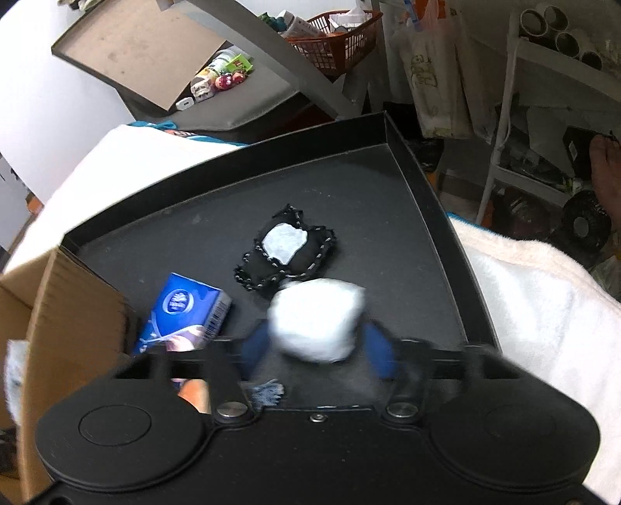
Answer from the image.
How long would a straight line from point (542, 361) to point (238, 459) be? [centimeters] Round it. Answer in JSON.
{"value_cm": 15}
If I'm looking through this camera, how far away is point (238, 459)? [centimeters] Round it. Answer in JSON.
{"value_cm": 4}
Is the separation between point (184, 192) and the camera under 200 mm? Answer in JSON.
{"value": false}
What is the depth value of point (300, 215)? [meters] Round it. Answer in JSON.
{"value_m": 0.20}
